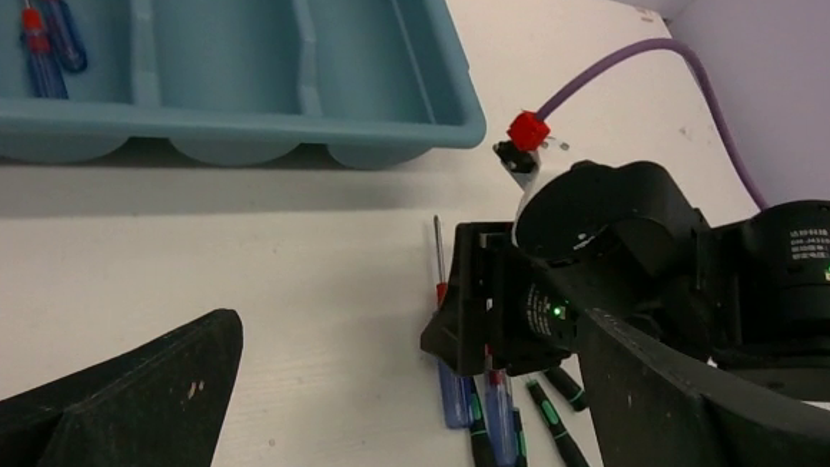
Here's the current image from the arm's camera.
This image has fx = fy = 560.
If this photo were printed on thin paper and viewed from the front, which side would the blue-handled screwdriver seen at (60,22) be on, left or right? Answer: left
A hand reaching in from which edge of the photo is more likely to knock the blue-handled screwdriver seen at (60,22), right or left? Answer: left
